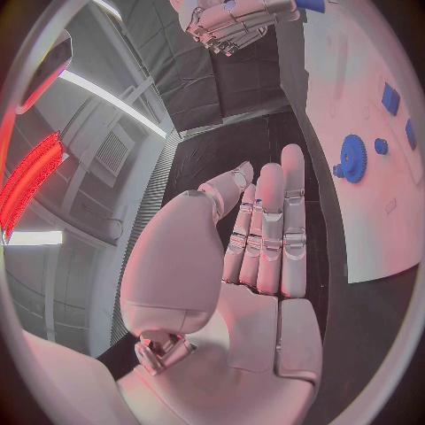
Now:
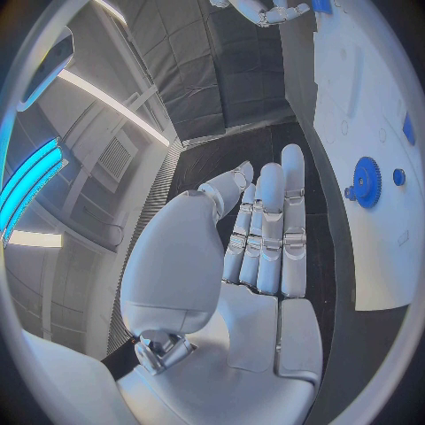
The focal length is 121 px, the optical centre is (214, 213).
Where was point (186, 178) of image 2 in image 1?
[184, 169]
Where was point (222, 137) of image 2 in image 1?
[219, 127]
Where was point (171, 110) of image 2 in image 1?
[167, 101]
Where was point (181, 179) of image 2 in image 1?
[179, 170]
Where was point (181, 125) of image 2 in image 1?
[178, 116]
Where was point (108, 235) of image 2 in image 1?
[108, 230]
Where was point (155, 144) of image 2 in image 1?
[152, 136]
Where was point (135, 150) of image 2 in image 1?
[131, 144]
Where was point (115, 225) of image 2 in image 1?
[114, 219]
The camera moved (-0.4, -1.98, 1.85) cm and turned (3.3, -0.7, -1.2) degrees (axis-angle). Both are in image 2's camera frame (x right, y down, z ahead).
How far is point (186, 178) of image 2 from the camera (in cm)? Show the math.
In image 1: (184, 169)
Lens distortion: too large to triangulate
Depth: about 124.6 cm
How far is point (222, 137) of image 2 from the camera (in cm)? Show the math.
In image 1: (219, 127)
Lens distortion: too large to triangulate
Depth: about 129.8 cm
